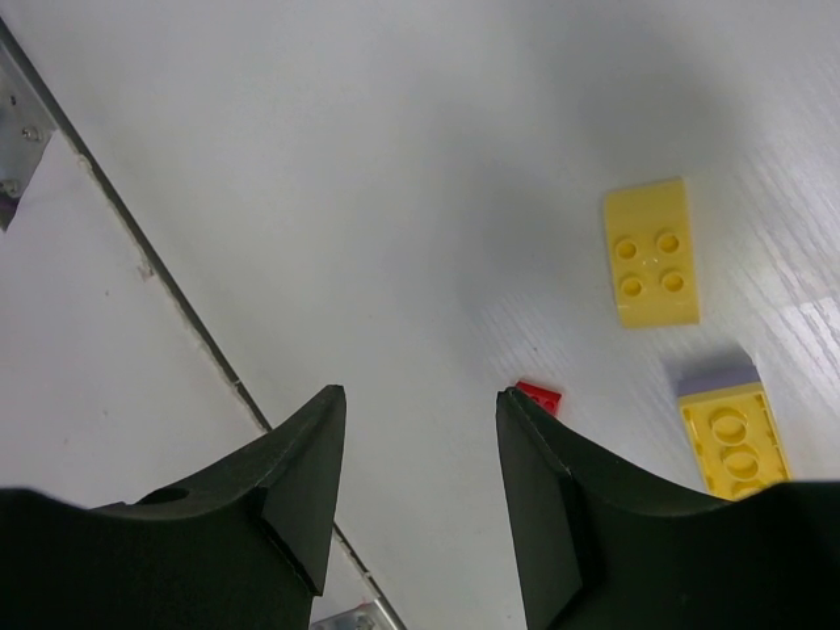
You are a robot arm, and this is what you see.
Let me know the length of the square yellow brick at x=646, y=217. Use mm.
~60 mm
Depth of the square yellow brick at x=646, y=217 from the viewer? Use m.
~0.211 m
